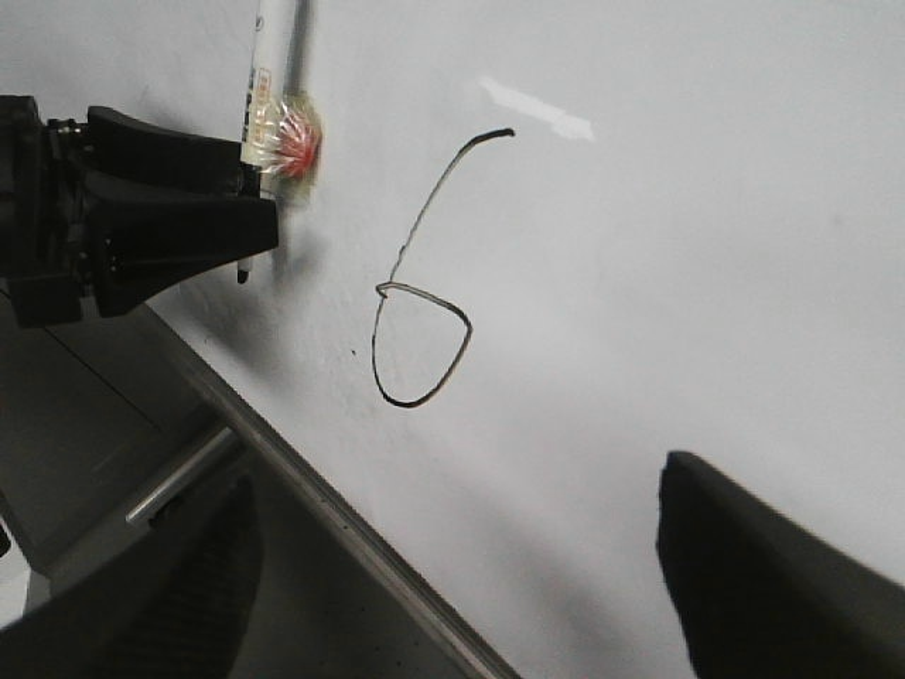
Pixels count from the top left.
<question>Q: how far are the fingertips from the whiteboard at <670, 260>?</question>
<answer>127 millimetres</answer>
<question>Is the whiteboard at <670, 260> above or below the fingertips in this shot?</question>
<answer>above</answer>
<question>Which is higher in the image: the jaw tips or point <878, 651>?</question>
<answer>the jaw tips</answer>
